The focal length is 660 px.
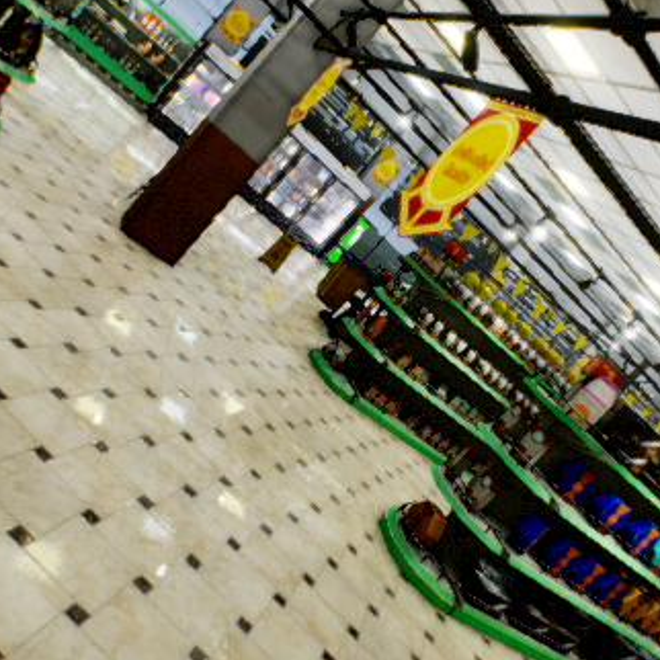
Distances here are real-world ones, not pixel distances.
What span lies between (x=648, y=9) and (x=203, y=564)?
5.69 metres

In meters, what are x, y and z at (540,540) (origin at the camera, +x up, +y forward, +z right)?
(-1.90, 5.73, 1.92)

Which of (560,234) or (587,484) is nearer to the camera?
(587,484)

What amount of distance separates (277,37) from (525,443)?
5.09m

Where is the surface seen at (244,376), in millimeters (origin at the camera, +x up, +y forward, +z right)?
(-463, 6682, -802)

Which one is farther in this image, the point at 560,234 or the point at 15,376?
the point at 560,234

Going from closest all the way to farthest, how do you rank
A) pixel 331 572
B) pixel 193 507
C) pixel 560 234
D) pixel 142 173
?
pixel 193 507
pixel 331 572
pixel 142 173
pixel 560 234

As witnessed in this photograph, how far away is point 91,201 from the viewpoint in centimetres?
767

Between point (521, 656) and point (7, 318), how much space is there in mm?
5129

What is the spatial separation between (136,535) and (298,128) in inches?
546

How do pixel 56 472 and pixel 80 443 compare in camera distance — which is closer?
pixel 56 472

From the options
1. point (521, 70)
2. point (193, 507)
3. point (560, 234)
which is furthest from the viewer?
point (560, 234)

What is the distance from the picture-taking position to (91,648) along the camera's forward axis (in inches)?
111

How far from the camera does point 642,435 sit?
539 centimetres

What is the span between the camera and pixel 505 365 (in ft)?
31.6

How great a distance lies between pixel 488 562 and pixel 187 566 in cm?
359

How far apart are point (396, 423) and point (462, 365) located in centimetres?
119

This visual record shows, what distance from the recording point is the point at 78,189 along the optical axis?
25.3 feet

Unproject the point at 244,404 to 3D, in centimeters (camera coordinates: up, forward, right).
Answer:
(-68, 609, -73)

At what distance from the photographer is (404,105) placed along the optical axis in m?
17.5

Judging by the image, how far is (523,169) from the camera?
47.6ft

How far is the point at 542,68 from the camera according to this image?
8.66 m

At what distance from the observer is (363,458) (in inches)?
286
